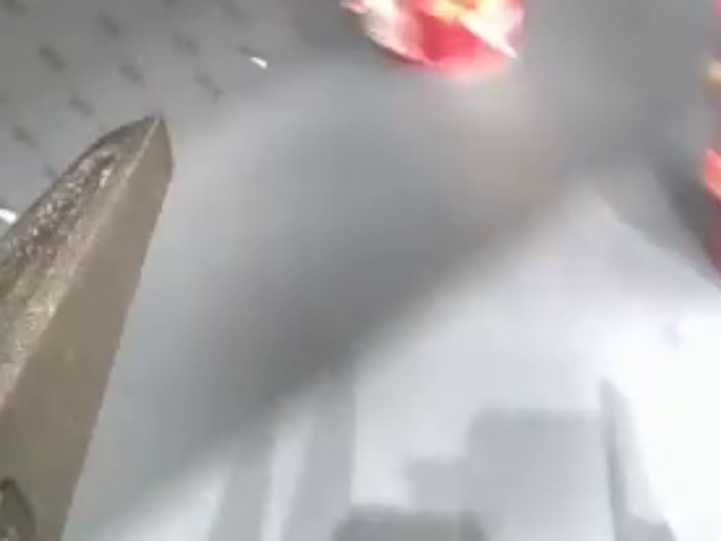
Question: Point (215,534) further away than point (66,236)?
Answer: Yes

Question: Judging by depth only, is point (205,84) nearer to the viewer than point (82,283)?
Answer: No

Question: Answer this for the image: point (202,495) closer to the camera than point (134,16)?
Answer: Yes

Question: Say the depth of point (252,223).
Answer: The depth is 0.342 m.

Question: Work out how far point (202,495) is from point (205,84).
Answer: Just about 0.182 m.

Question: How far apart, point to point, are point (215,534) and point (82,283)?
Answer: Around 0.187 m.

